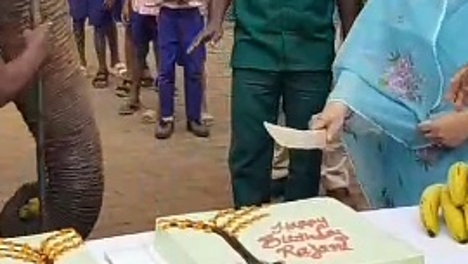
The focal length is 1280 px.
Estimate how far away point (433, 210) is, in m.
2.506
